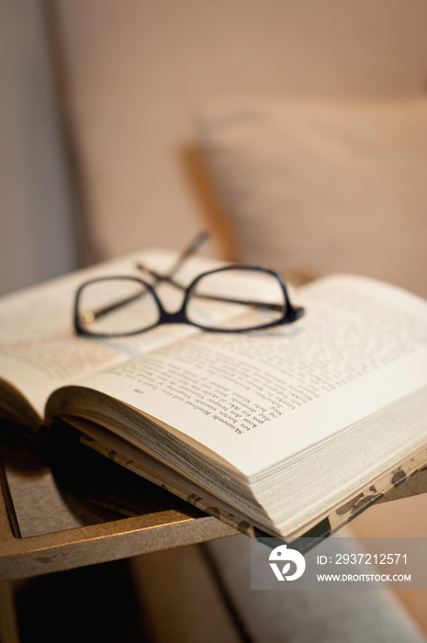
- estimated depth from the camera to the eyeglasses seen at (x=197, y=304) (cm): 37.0
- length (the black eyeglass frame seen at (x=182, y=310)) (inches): 5.0
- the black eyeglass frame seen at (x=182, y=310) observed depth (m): 0.338
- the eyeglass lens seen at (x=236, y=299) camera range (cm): 35.6
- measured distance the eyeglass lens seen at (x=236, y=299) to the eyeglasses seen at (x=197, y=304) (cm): 2.7
